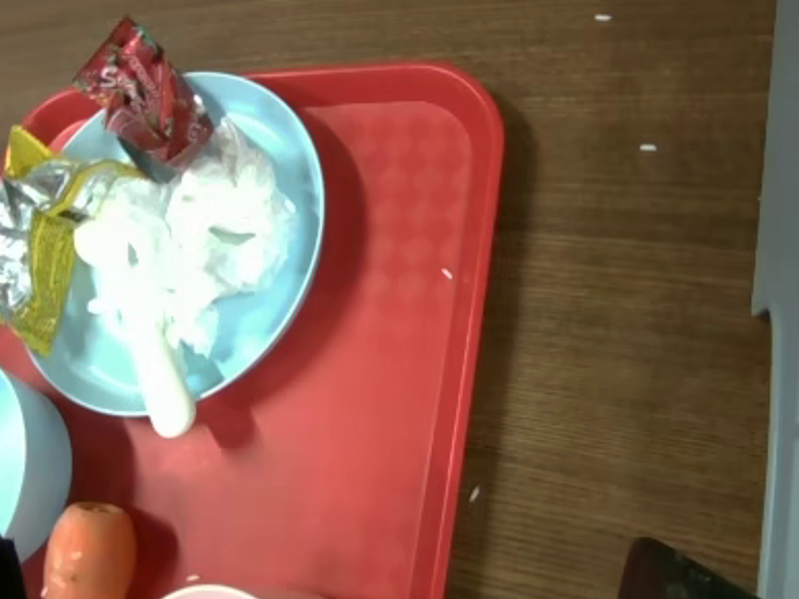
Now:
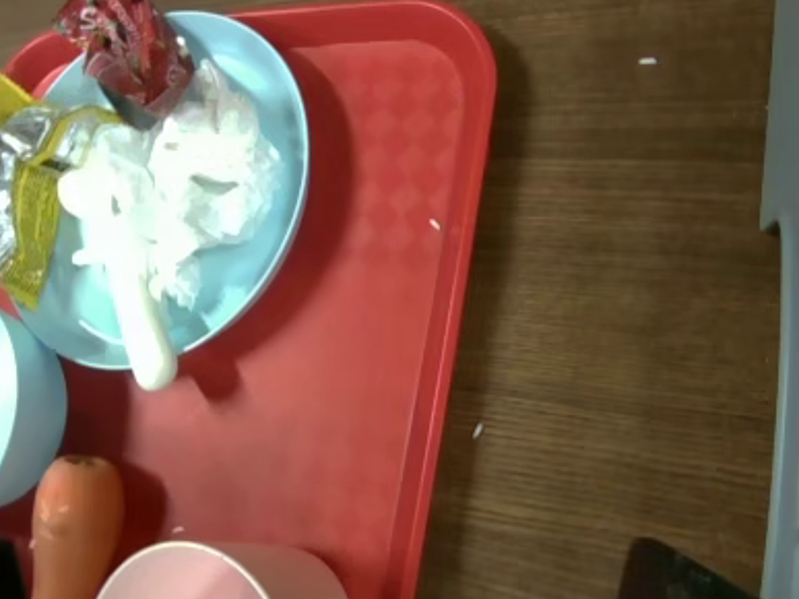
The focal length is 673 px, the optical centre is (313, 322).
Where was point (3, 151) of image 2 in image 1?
[21, 202]
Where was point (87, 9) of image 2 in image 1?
[108, 68]
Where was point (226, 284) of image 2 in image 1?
[240, 332]
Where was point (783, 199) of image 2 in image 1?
[774, 290]
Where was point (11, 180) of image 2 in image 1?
[28, 230]
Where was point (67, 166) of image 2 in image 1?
[83, 217]
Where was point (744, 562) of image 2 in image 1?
out of view
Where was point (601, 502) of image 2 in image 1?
[593, 572]
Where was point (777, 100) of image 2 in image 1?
[769, 193]
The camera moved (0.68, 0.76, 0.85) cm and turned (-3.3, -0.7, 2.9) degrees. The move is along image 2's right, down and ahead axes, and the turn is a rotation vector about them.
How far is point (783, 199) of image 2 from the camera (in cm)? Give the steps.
Same point in image 1: (774, 290)
Lens distortion: small
Without the rotation = (774, 290) rotated by (3.3, 0.7, -2.9) degrees = (786, 227)
Shift in y = 227 − 199 = 28 px
Pixels from centre = 227 − 322 = -95 px
Depth = (focal length × move down − pixels from centre × move ahead) ÷ shift = (673 × 0.76 − (-95) × 0.85) ÷ 28 = (511.48 − (-80.75)) ÷ 28 = 592.23 ÷ 28 = 21.2 cm
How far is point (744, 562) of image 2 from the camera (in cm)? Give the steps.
Same point in image 1: out of view, so can't triangulate
Estimated depth ≈ 22.3 cm
